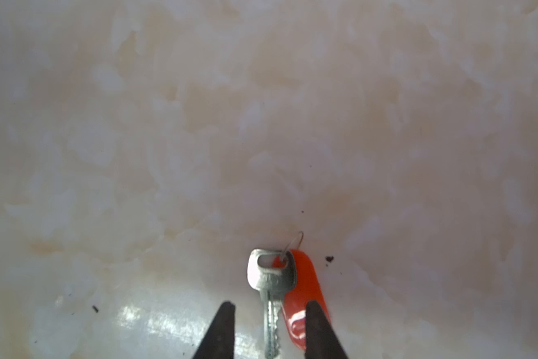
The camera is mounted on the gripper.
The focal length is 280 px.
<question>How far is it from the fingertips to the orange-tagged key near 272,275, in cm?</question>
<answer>4.7 cm.</answer>
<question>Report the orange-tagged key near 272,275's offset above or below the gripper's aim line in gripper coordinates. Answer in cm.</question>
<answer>Down: 2.5 cm.</answer>
